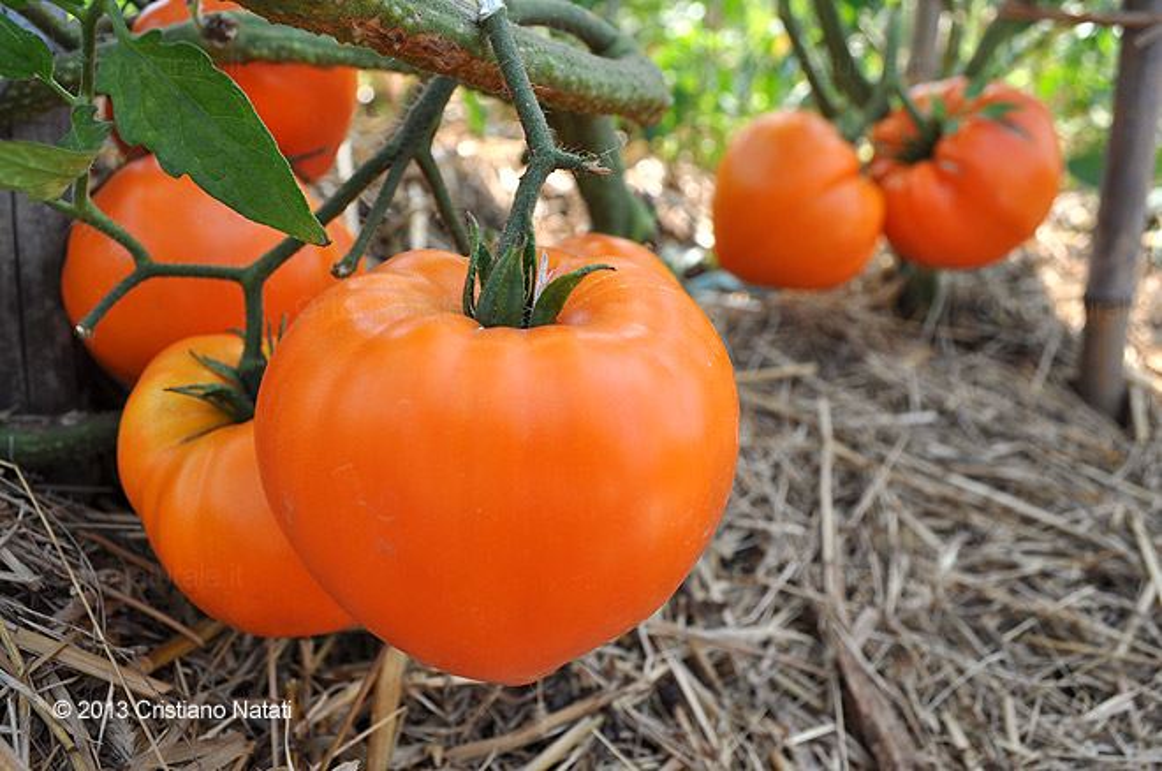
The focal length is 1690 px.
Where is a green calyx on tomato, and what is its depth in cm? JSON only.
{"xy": [516, 286], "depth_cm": 34.5}
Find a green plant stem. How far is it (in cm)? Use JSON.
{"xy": [277, 254], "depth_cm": 41.1}
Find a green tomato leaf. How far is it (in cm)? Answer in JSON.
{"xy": [203, 131], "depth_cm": 34.8}
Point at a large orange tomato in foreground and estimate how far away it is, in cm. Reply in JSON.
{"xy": [499, 458], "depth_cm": 32.6}
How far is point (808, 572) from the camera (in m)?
0.556
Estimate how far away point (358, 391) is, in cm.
33.2
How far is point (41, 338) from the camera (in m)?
0.479
